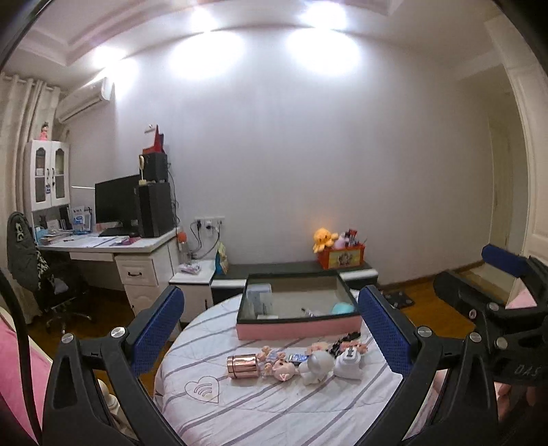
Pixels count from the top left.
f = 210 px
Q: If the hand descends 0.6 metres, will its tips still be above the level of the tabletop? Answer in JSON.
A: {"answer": false}
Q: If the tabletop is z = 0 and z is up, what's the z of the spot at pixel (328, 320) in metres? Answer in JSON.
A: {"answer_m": 0.039}
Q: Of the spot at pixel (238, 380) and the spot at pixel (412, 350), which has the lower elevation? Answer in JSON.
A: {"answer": "spot at pixel (238, 380)"}
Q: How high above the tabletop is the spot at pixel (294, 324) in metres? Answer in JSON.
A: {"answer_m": 0.035}
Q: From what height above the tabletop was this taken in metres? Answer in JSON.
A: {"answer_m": 0.322}
